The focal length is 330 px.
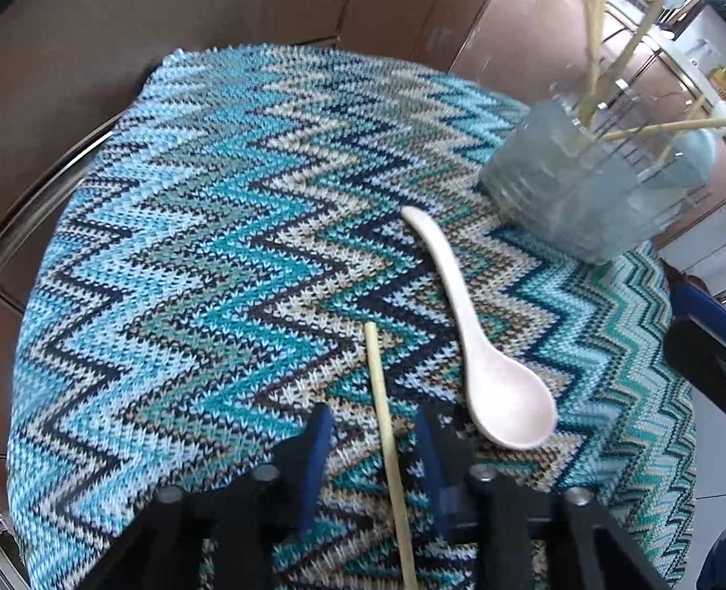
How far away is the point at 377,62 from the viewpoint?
271 mm

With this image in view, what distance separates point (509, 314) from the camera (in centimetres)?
18.1

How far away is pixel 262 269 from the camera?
15.6 cm

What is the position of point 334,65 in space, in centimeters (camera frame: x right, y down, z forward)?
(-2.9, -22.0, 25.3)

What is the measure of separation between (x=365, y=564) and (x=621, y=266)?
0.328 m

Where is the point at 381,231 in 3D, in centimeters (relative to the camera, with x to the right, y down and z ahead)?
(1.0, -3.6, 18.2)

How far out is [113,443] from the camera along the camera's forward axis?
102mm

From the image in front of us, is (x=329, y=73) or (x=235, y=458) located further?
(x=329, y=73)

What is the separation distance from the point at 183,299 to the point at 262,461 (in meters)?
0.083

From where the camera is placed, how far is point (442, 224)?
19.6 centimetres

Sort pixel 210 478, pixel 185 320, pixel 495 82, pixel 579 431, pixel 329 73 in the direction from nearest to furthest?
1. pixel 210 478
2. pixel 185 320
3. pixel 579 431
4. pixel 329 73
5. pixel 495 82

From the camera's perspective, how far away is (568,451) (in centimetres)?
15.2

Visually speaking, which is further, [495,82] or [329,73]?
[495,82]

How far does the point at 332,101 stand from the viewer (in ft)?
0.740

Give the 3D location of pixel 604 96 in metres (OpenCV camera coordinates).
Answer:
(0.129, -0.115, 0.116)

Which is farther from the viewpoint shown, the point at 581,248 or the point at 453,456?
the point at 581,248

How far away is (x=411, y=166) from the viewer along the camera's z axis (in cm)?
21.2

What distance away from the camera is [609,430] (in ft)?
0.542

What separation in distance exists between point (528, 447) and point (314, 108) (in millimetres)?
257

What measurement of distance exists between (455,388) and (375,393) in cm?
4.3

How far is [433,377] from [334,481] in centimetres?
6.8

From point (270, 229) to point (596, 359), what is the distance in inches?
9.12

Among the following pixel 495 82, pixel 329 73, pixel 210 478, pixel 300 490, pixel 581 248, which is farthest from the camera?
pixel 495 82
